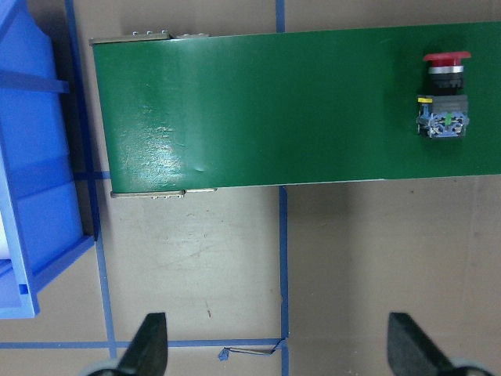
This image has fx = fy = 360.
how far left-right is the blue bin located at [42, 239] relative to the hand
left 23.2 centimeters
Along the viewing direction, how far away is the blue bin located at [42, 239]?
about 37.6 centimeters
